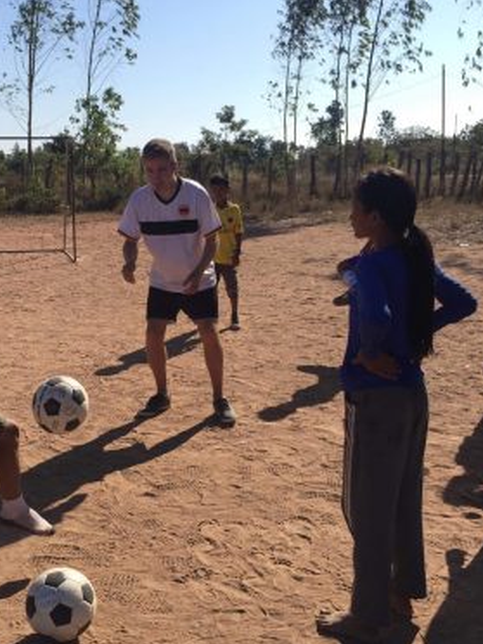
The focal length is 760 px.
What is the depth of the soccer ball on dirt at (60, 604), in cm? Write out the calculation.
Edge pixels: (60, 566), (60, 642)
Actual size ≈ 28.7 cm
Size in the image = 642 - 566 = 76 px
Depth = focal length * actual size / size in the image = 760 * 28.7 / 76 = 287.0 cm
